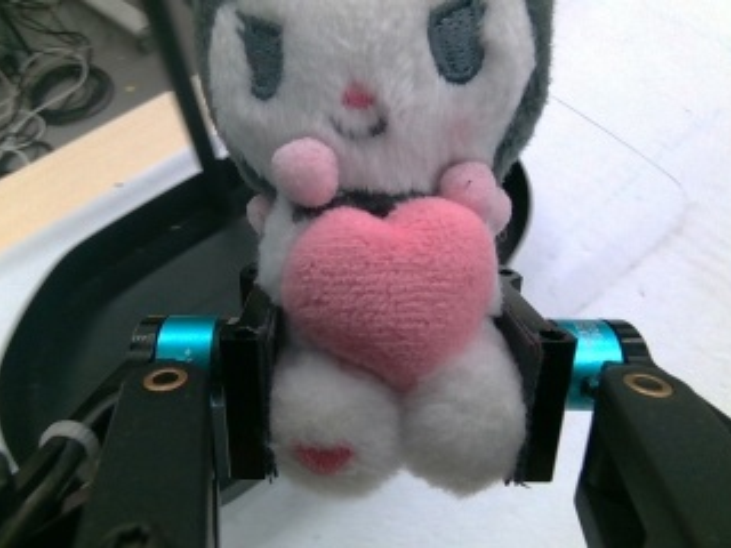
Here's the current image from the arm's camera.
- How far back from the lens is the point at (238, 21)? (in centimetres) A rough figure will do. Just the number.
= 6
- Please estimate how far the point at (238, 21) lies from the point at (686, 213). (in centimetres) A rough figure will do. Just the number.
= 32
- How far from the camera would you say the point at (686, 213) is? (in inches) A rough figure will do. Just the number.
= 12
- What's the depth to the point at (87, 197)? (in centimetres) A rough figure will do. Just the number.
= 33
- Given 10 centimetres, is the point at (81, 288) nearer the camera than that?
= No
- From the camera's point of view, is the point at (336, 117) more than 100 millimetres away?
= No
